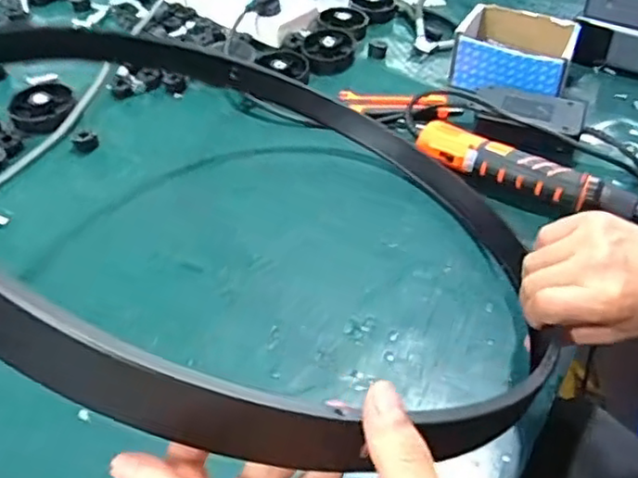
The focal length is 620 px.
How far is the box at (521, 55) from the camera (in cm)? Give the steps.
Edges: (454, 42), (569, 65)
Actual span: about 14.6 cm
Apparent span = sqrt((569 - 454)^2 + (65 - 42)^2) = 117 px
Depth = focal length * actual span / apparent span = 620 * 14.6 / 117 = 77.4 cm
